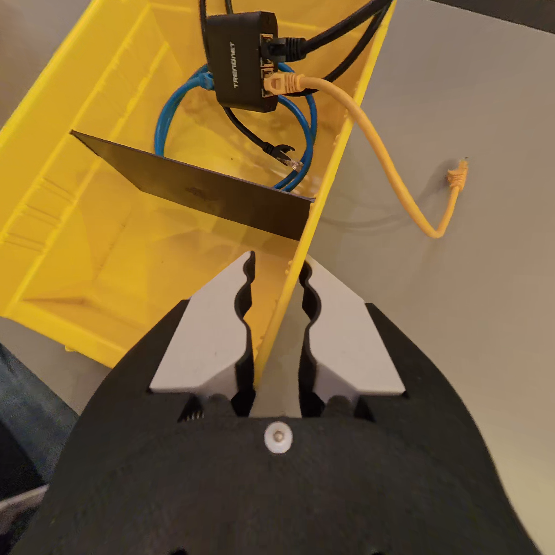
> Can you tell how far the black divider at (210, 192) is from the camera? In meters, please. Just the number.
0.183
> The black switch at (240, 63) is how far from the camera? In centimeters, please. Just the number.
16.1
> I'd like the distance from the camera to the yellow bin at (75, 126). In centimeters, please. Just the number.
17.6
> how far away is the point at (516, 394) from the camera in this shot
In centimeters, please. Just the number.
17.5
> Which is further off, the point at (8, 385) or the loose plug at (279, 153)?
point at (8, 385)
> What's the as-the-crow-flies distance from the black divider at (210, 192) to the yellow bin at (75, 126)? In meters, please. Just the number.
0.112
